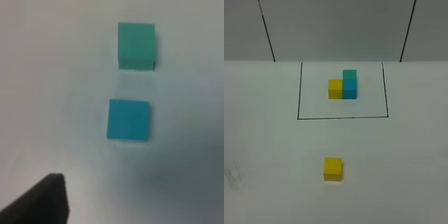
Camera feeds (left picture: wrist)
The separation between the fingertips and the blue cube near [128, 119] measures 16.4 centimetres.
